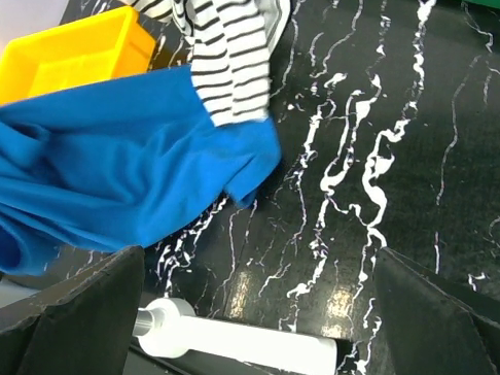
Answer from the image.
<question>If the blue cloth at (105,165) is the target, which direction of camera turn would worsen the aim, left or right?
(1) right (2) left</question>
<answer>1</answer>
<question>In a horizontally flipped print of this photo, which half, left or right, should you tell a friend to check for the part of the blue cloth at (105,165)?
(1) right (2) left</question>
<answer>1</answer>
